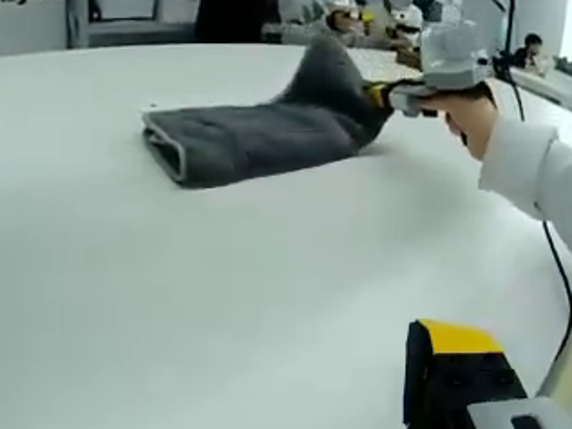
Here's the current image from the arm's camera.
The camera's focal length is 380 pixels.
<question>Hey, which is nearer the camera, the spot at x=379, y=187 or the spot at x=134, y=22?</question>
<answer>the spot at x=379, y=187</answer>
<question>So how far away from us is the spot at x=178, y=357 in this picture? (Unit: inches) Don't use digits.</question>
<answer>eight inches</answer>
<question>Distance of the spot at x=96, y=93 from the lens? (Unit: inches) Don't use digits.</question>
<answer>twenty-three inches</answer>
<question>Need depth of the spot at x=104, y=13 from the camera. (Unit: inches) Don't use digits.</question>
<answer>seventy-five inches</answer>
<question>Need depth of the spot at x=6, y=426 from the camera. (Unit: inches) Don't use digits.</question>
<answer>five inches</answer>
